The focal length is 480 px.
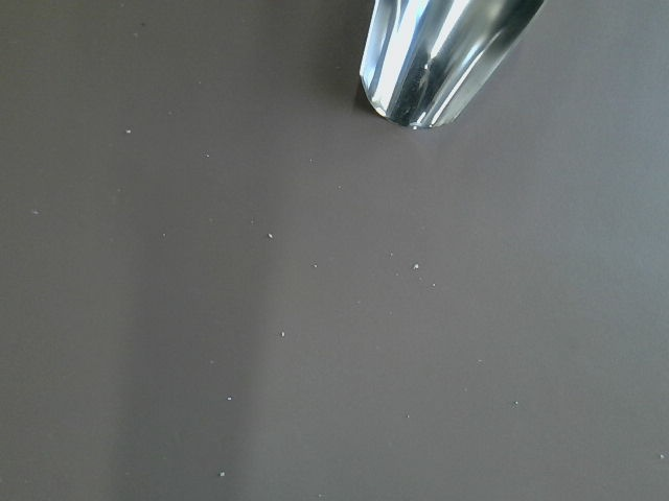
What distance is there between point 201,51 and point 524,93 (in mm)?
218

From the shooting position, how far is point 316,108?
326mm

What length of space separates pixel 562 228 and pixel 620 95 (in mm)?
97

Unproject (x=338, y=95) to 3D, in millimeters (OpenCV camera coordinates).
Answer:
(2, -104, 326)

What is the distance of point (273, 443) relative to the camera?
1.128 feet

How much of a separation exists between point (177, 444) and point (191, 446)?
10 millimetres

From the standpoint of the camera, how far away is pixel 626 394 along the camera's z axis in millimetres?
343

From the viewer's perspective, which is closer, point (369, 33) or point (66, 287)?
point (369, 33)

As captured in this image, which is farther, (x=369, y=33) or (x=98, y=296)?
(x=98, y=296)

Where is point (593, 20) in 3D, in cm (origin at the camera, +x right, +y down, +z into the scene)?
(17.2, -15.3, 32.2)

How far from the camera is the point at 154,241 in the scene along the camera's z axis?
332 mm

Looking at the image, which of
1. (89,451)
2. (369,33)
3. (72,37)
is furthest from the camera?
(89,451)

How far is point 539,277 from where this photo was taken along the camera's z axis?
33.6 cm

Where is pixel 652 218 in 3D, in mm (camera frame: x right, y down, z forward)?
(219, -21, 333)

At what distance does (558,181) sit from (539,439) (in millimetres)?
184

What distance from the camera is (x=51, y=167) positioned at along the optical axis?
0.328m

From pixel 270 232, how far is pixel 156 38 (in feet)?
0.490

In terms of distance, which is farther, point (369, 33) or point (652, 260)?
point (652, 260)

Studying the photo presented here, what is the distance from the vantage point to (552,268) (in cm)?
33.5

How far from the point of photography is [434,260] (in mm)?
334

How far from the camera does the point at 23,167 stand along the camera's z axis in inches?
12.90

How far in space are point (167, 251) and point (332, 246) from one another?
114 mm

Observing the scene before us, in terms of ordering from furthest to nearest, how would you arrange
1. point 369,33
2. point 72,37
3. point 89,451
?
point 89,451, point 72,37, point 369,33
